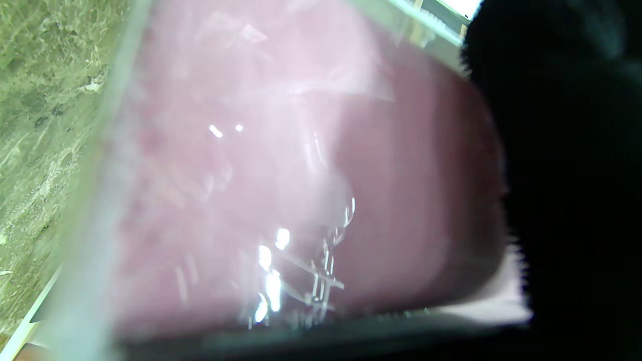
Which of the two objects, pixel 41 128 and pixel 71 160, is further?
pixel 71 160

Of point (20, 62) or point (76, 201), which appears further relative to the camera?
point (76, 201)

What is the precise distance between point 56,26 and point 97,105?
0.337 feet

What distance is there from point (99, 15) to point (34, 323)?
0.44m

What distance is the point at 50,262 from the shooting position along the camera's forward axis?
344 millimetres

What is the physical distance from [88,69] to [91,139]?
3.57 inches

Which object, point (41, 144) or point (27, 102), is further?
point (41, 144)

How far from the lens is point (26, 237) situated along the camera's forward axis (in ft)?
0.90

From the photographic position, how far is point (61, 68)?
0.21 m

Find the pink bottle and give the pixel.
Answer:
(301, 190)

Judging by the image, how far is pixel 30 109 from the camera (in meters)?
0.21

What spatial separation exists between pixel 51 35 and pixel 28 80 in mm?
37

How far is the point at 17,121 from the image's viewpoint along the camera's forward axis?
0.20 m

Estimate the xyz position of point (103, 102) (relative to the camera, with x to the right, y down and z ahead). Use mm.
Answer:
(-220, -81, 287)

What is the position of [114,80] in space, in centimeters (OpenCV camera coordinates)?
(-20.5, -10.2, 28.3)

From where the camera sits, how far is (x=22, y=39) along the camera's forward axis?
0.566 ft

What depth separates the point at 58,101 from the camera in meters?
0.23

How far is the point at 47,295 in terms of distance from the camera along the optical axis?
1.248 feet
